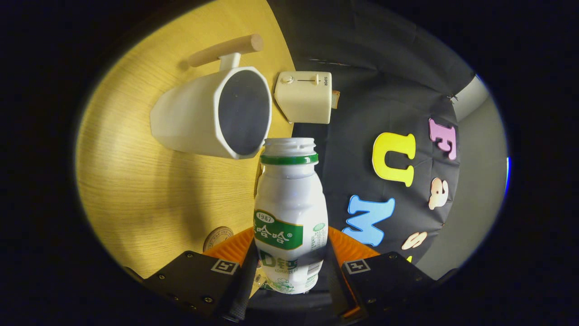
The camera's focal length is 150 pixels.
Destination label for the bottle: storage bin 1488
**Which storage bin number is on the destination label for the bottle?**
Storage bin 1488

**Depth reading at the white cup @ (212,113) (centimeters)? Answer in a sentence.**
The white cup @ (212,113) sits about 7.5 centimeters away.

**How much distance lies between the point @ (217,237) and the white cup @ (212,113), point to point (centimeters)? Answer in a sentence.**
It's about 26.0 centimeters.

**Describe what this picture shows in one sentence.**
A white bottle with a green label is between the gripper's jaws, with a white vessel, a small toaster and colorful letters nearby.

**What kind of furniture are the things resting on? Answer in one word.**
Table

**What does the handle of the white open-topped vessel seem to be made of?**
It seems to be made of light wood.

